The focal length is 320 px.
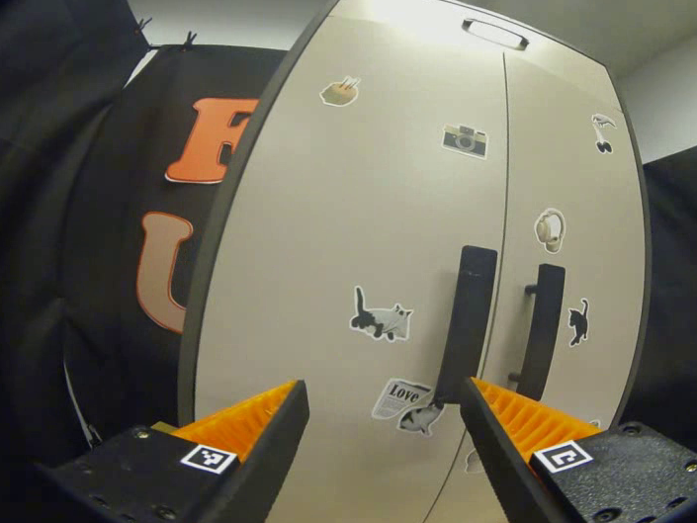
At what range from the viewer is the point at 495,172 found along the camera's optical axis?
11.18 inches

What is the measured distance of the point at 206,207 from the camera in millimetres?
731

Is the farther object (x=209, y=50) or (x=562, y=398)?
(x=209, y=50)

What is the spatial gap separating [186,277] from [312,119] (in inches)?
23.73

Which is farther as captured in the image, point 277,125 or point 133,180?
point 133,180

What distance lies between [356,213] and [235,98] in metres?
0.784

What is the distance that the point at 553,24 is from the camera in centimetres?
93.5

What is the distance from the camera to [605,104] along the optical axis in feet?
1.042

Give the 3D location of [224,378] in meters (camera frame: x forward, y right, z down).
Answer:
(0.245, -0.109, 0.117)

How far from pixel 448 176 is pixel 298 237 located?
0.510ft

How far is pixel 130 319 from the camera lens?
27.20 inches

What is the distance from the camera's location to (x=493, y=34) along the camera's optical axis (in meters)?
0.332

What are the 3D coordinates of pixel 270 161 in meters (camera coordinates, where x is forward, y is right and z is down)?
(0.278, -0.076, -0.104)

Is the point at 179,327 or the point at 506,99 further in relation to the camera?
the point at 179,327

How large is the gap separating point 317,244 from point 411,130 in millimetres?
163

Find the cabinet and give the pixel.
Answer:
[449,285]

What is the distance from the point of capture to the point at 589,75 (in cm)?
32.9

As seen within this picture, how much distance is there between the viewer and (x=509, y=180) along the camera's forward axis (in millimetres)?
282
